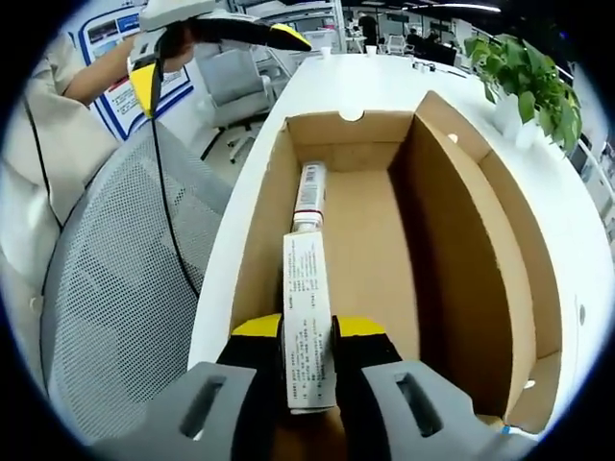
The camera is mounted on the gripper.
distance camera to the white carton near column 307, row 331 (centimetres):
10.4
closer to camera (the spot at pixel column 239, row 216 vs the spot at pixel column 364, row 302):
spot at pixel column 364, row 302
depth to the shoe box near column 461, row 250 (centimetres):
11.9
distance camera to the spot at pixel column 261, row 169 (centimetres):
29.9
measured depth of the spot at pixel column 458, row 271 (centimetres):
12.1
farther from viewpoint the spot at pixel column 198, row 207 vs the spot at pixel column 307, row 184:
spot at pixel column 198, row 207
